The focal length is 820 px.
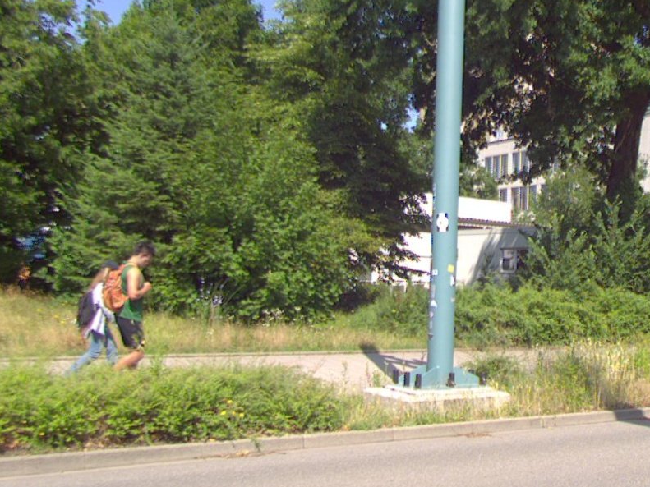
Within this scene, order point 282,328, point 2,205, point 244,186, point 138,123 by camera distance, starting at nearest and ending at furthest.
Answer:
point 282,328, point 244,186, point 138,123, point 2,205

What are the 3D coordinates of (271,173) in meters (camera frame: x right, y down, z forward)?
(-1.06, -1.40, 17.49)

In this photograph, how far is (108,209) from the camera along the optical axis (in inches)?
770

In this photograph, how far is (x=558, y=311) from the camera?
17.4 m

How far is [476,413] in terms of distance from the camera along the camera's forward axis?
9.19 m

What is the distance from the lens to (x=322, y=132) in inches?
1033

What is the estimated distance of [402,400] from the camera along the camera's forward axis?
9.09 m

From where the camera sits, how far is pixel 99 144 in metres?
24.4

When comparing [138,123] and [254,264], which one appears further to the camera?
[138,123]

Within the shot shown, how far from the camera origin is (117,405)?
769 centimetres

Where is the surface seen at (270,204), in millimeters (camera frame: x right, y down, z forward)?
(-1103, -776, 17724)

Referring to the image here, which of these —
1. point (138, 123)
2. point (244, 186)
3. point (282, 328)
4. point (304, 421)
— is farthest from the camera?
point (138, 123)

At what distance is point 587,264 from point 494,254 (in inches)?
827

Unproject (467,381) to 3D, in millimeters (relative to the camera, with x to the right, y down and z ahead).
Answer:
(1758, 1633, 9851)

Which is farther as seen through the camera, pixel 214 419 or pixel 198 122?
pixel 198 122

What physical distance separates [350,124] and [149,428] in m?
21.0

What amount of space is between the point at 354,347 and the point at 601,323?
6.15m

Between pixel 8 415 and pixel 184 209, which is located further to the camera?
pixel 184 209

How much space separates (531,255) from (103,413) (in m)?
16.9

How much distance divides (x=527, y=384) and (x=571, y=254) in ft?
31.6

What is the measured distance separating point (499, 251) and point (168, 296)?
79.0ft

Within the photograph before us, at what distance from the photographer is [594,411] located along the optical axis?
31.5 ft

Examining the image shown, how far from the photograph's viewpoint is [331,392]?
9.55 meters
